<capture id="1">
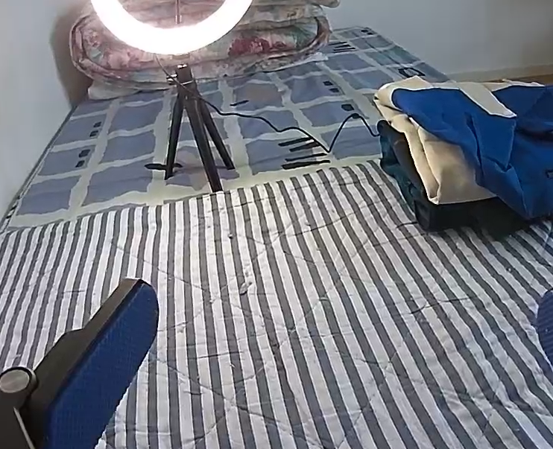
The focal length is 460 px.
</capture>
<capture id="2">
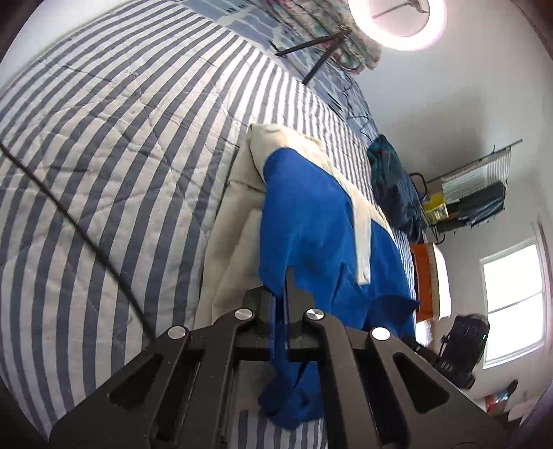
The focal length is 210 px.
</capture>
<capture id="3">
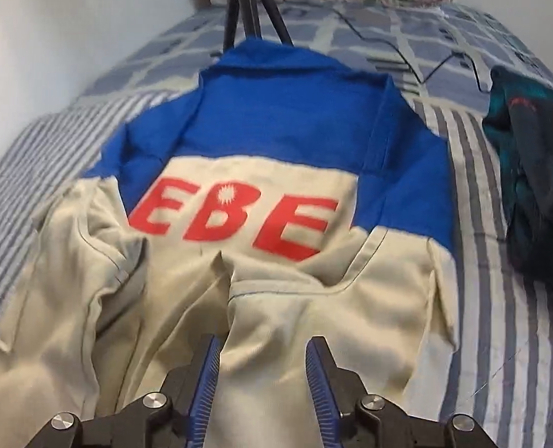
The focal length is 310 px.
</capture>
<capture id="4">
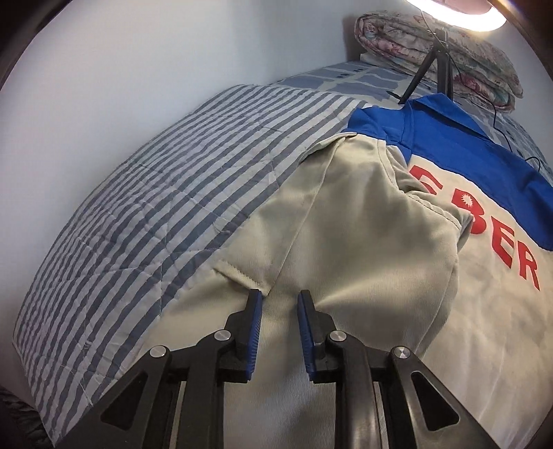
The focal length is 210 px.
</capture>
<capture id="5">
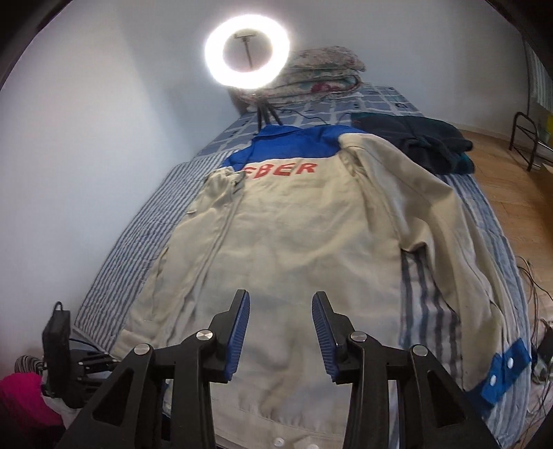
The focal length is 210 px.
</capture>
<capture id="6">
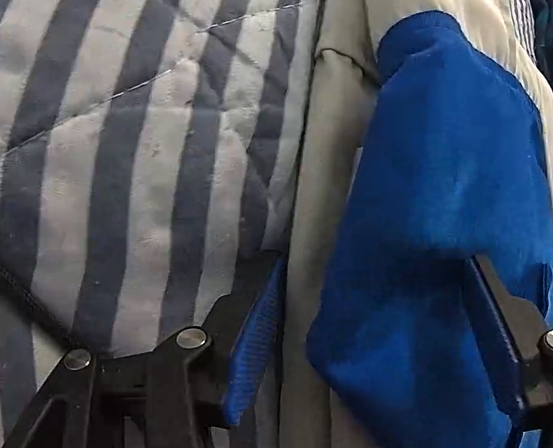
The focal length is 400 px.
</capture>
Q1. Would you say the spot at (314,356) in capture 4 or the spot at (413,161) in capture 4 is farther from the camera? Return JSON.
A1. {"answer": "spot at (413,161) in capture 4"}

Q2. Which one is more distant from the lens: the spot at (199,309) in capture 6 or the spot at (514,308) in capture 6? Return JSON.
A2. {"answer": "spot at (199,309) in capture 6"}

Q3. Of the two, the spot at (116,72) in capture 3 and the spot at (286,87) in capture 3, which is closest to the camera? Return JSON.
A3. {"answer": "spot at (286,87) in capture 3"}

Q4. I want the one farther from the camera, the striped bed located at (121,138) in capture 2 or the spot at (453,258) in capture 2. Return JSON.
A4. {"answer": "spot at (453,258) in capture 2"}

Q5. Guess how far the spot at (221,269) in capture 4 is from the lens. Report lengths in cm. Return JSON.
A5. {"answer_cm": 12.9}

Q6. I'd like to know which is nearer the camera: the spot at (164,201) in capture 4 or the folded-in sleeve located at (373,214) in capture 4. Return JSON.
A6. {"answer": "folded-in sleeve located at (373,214) in capture 4"}

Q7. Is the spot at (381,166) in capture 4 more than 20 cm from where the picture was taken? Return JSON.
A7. {"answer": false}

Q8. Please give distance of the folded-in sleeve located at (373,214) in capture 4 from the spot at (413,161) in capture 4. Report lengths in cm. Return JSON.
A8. {"answer_cm": 12.0}

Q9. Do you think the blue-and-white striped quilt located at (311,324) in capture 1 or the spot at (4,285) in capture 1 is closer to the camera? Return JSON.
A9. {"answer": "blue-and-white striped quilt located at (311,324) in capture 1"}

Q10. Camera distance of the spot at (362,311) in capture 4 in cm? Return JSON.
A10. {"answer_cm": 9.8}

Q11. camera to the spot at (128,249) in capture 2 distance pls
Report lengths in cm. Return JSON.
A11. {"answer_cm": 12.8}

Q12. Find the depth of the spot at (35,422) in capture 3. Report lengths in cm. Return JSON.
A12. {"answer_cm": 12.2}

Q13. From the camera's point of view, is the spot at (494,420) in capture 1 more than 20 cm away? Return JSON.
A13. {"answer": true}

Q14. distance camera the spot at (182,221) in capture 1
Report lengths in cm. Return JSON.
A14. {"answer_cm": 65.1}

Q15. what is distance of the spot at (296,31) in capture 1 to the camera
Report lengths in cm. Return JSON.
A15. {"answer_cm": 117.4}

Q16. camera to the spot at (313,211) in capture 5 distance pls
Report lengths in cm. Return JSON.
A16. {"answer_cm": 36.9}

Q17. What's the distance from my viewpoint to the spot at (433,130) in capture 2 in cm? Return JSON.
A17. {"answer_cm": 147.6}

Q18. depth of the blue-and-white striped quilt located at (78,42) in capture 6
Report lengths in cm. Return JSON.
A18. {"answer_cm": 8.6}

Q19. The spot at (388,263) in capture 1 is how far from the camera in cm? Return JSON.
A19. {"answer_cm": 53.0}

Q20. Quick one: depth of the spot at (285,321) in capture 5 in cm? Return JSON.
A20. {"answer_cm": 25.4}

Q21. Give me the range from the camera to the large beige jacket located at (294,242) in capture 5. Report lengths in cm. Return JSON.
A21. {"answer_cm": 33.2}

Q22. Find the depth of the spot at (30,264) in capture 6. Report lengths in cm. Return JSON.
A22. {"answer_cm": 8.0}

